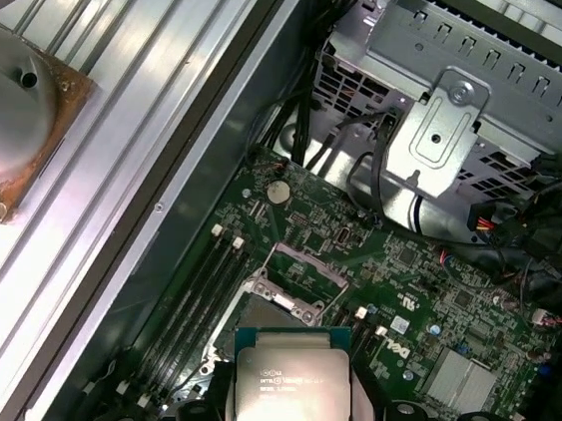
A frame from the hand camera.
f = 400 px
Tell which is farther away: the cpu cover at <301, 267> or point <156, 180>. the cpu cover at <301, 267>
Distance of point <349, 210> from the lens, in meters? 0.344 m
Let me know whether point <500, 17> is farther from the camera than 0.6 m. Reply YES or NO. NO
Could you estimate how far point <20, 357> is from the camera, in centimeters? 34.8 cm
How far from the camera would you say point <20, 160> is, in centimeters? 33.9 cm
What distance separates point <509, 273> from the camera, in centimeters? 33.5 cm
